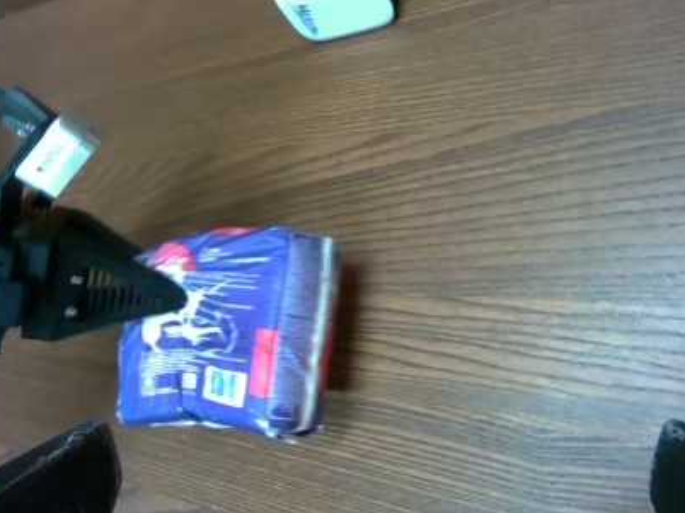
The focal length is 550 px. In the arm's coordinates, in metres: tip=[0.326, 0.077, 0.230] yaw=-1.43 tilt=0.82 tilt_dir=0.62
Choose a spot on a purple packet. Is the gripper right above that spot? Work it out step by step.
Purple packet: pixel (222, 360)
Spot straight below the gripper: (577, 423)
Offset right in the picture ≈ -0.186 m
Offset up in the picture ≈ 0.033 m
Picture right, in the arm's axes = (cos(yaw), sin(yaw)) = (cos(-1.43), sin(-1.43)) = (0.140, -0.990)
Picture up, in the arm's axes = (-sin(yaw), cos(yaw)) = (0.990, 0.140)
Move = offset right × picture right + offset up × picture up = -0.186 × (0.140, -0.990) + 0.033 × (0.990, 0.140) = (0.007, 0.189) m
New position = tip + move = (0.326, 0.077) + (0.007, 0.189) = (0.333, 0.266) m
Length of the move = √(0.007² + 0.189²) = 0.189 m
Lined up (within 0.02 m)? 0.189 ≥ 0.02, so no
